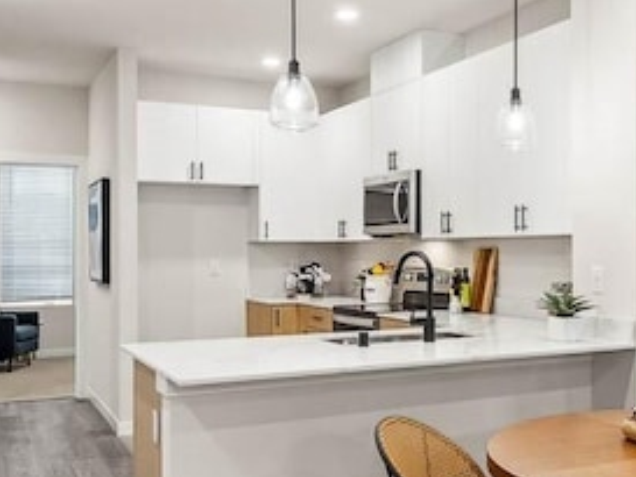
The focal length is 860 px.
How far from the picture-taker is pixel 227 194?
7.30m

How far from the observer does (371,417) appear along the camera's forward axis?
3.30 meters

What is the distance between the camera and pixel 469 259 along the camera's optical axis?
222 inches

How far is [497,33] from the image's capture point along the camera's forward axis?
527 centimetres

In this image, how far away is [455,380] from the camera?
344 centimetres

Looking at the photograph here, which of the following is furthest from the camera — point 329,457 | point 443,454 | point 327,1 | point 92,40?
point 92,40

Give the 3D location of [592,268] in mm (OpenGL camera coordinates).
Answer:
(1213, -134, -3690)

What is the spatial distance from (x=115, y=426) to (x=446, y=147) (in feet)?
10.1

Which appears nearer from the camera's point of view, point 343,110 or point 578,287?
point 578,287

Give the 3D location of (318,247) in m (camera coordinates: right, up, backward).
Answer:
(0.02, -0.08, -7.54)

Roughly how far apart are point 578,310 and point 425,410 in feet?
2.81

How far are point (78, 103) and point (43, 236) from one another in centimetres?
350

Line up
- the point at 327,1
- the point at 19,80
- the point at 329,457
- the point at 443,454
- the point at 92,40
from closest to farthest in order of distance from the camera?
the point at 443,454, the point at 329,457, the point at 327,1, the point at 92,40, the point at 19,80

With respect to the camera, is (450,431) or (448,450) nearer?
(448,450)

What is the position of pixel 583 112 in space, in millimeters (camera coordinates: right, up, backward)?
(1203, 571, -3786)

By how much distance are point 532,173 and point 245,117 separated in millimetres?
3135

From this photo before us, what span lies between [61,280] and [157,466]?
25.9 feet

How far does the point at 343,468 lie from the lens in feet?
10.7

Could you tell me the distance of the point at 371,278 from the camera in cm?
597

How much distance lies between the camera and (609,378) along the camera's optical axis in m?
3.63

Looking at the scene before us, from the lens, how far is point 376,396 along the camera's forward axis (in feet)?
10.9

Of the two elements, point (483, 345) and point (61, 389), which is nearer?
point (483, 345)

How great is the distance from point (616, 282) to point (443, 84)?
1981 millimetres
